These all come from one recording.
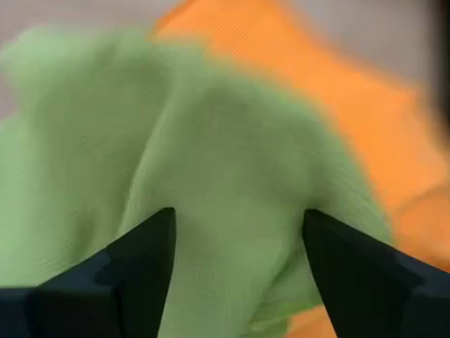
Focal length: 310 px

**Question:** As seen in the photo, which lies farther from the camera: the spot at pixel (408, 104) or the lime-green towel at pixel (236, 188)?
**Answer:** spot at pixel (408, 104)

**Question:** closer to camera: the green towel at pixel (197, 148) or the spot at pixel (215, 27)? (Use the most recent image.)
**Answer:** green towel at pixel (197, 148)

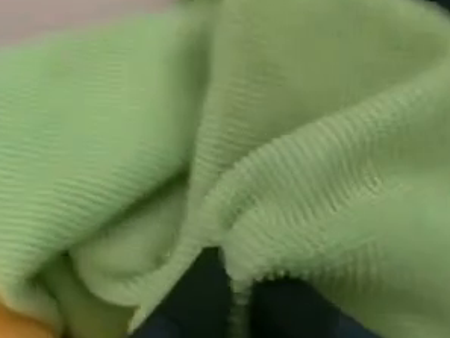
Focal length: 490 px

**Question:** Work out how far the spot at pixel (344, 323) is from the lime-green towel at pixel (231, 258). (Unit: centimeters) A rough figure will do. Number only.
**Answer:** 3

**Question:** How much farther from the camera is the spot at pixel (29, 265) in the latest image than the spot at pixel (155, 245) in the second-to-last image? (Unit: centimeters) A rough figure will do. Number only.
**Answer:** 5

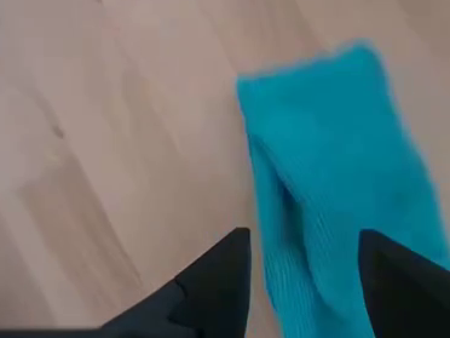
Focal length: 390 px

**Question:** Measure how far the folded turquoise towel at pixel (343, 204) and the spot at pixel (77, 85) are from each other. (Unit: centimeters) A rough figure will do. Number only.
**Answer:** 15

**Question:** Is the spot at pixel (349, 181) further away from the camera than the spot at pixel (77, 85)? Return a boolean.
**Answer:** false

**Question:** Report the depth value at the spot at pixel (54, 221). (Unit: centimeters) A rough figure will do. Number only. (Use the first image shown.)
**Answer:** 14

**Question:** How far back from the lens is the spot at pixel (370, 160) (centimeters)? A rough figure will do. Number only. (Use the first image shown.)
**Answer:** 19

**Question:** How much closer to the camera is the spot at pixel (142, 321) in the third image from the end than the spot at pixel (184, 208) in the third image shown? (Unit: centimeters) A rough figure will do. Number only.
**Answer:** 14

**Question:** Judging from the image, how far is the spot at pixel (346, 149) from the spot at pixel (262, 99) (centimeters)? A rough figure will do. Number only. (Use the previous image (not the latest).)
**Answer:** 3

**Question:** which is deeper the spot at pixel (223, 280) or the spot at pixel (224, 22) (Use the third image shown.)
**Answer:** spot at pixel (224, 22)

